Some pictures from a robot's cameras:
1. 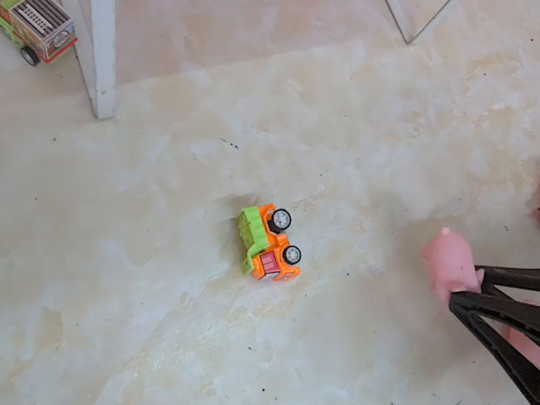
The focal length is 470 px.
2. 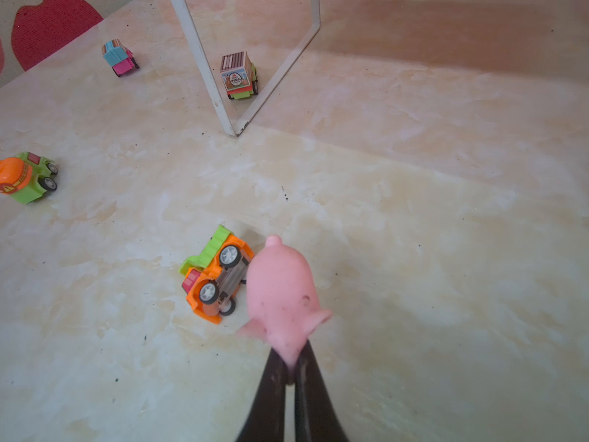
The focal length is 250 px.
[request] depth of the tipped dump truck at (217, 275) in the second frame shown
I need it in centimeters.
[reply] 14.3 cm.
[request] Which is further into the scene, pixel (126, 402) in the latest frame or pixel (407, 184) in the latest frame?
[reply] Pixel (407, 184) in the latest frame.
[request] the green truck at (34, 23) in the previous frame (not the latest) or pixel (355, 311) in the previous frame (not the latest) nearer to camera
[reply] The green truck at (34, 23) in the previous frame (not the latest).
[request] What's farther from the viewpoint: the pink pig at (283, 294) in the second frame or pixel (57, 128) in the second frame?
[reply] Pixel (57, 128) in the second frame.
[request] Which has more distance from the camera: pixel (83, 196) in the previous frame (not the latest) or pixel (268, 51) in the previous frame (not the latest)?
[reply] Pixel (268, 51) in the previous frame (not the latest).
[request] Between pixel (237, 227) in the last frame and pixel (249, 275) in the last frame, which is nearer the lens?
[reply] Pixel (249, 275) in the last frame.
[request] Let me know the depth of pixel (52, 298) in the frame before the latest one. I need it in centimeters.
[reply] 27.6 cm.
